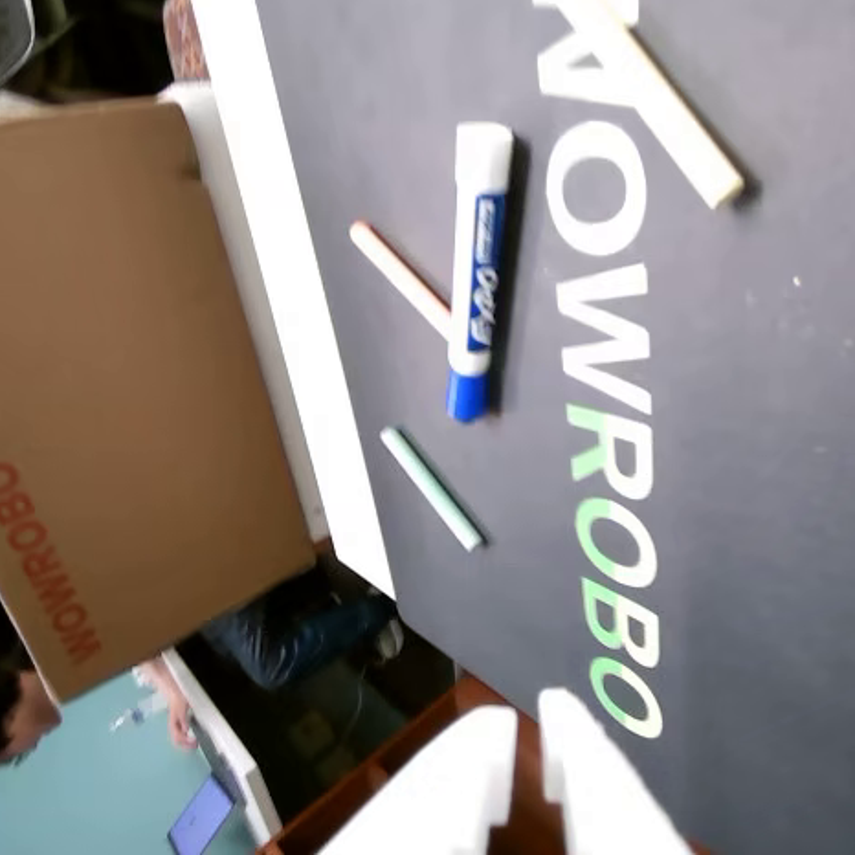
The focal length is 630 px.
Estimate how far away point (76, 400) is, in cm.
43.6
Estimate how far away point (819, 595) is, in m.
0.20
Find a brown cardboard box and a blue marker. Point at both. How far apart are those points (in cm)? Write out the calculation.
Brown cardboard box: pixel (98, 441), depth ≈ 45.0 cm
Blue marker: pixel (481, 140), depth ≈ 20.8 cm
Difference across the image ≈ 29.6 cm
Depth difference = 45.0 − 20.8 = 24.2 cm
Distance = √(difference across the image² + depth difference²) = √(29.6² + 24.2²) = 38.2 cm
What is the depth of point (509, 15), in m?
0.20
